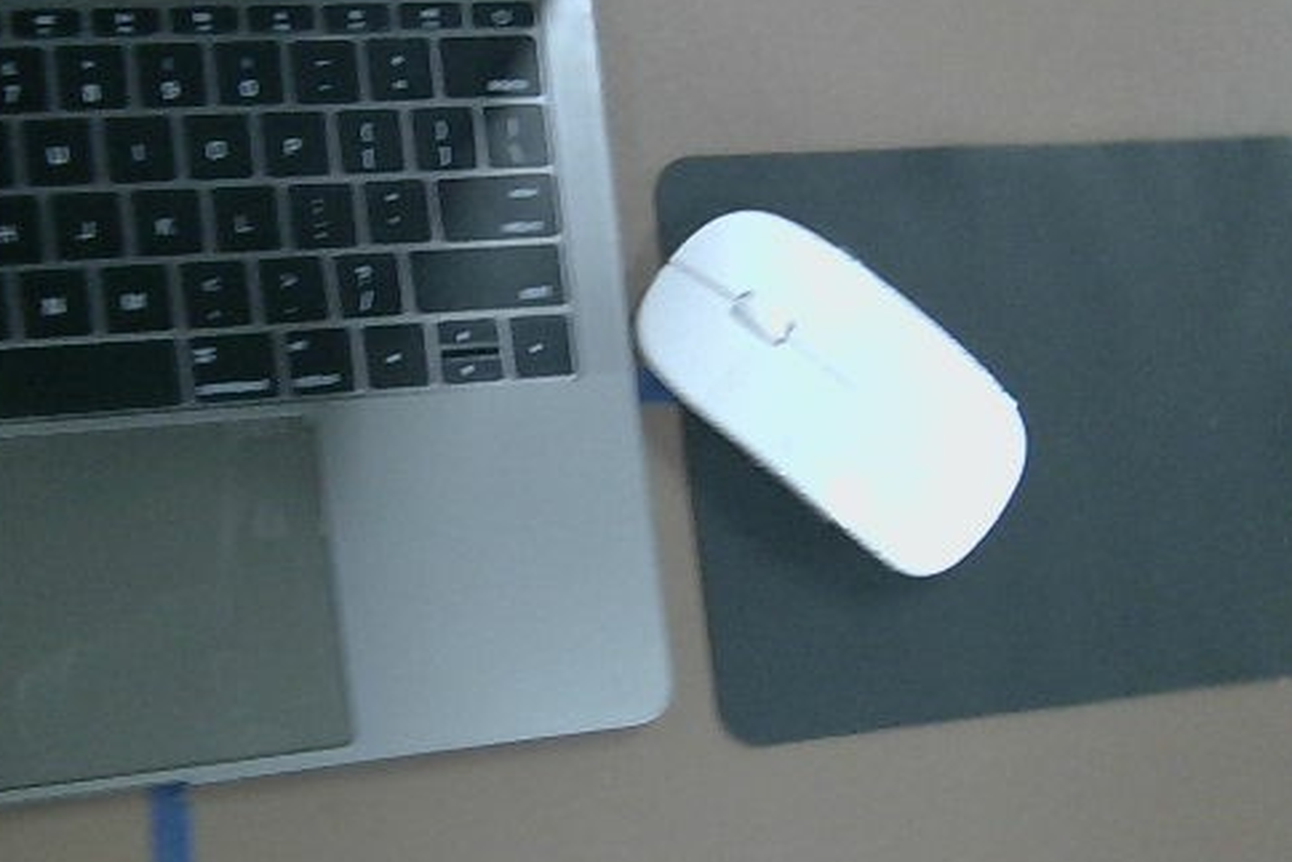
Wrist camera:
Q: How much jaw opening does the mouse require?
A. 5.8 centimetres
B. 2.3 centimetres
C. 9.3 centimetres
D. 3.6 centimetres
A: A
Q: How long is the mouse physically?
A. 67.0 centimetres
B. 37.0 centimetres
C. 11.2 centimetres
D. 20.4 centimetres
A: C
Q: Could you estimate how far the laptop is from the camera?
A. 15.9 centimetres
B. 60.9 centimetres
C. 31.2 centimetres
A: C
